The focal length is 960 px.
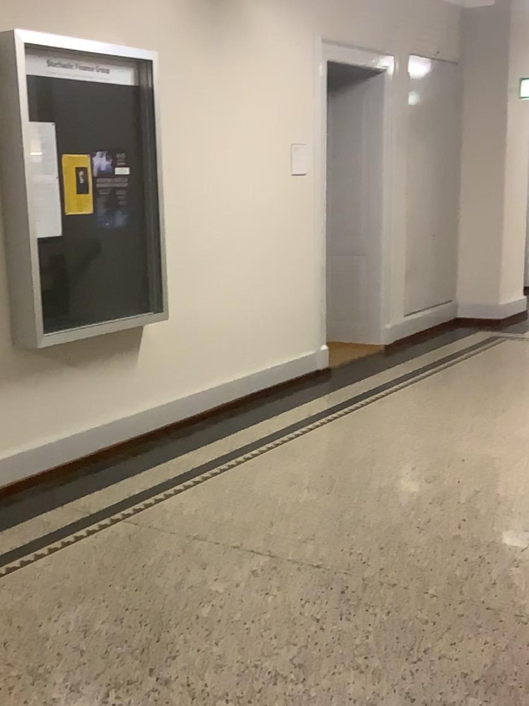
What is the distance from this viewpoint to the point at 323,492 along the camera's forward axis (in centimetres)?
465

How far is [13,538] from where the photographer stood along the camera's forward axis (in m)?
4.07

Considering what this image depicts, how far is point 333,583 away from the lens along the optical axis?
363 centimetres

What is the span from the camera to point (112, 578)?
3657mm

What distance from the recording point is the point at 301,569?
3.76 m

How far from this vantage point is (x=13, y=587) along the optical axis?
11.7 feet

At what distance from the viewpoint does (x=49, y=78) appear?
484 cm

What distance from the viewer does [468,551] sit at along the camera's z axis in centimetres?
392
